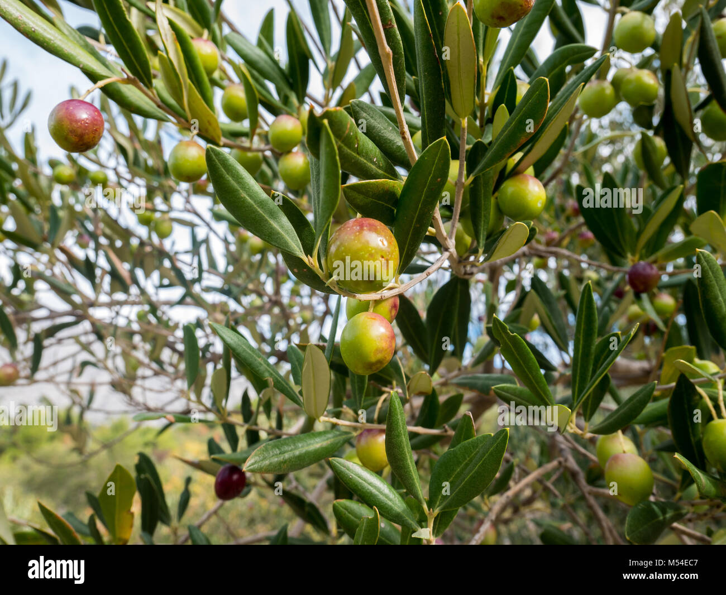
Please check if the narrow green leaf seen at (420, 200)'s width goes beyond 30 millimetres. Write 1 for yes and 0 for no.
0

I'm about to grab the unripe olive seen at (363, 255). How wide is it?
20 millimetres.

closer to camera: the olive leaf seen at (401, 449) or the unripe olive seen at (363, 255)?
The unripe olive.

